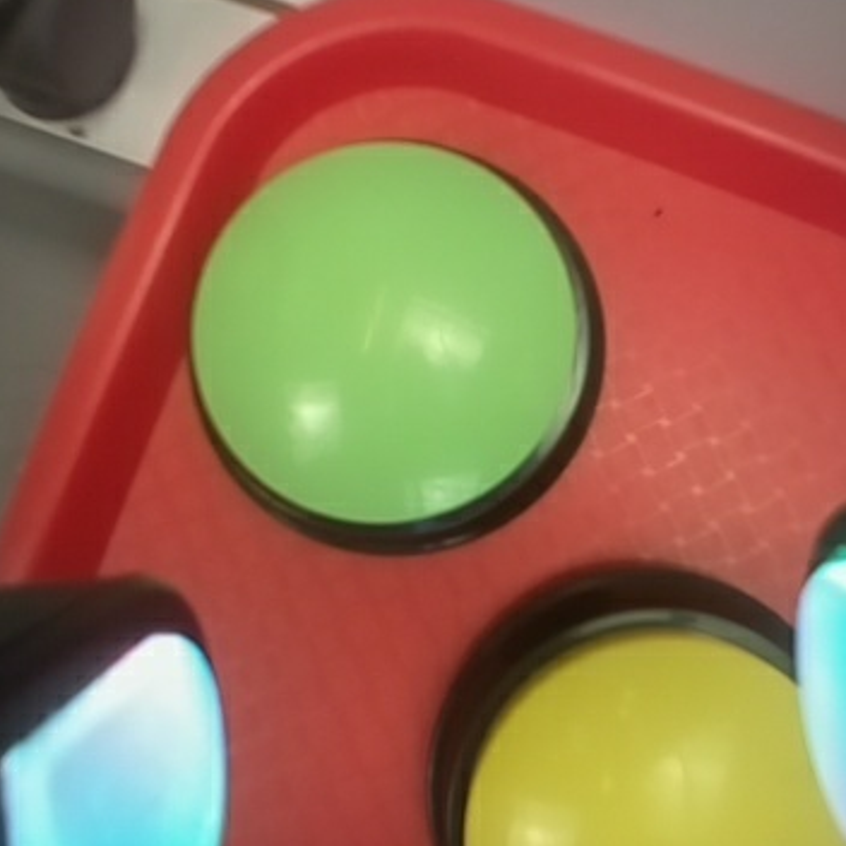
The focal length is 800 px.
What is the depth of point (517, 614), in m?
0.17
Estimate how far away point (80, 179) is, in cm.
18.6
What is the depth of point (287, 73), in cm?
17.0
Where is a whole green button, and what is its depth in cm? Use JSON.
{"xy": [395, 318], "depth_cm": 14.1}
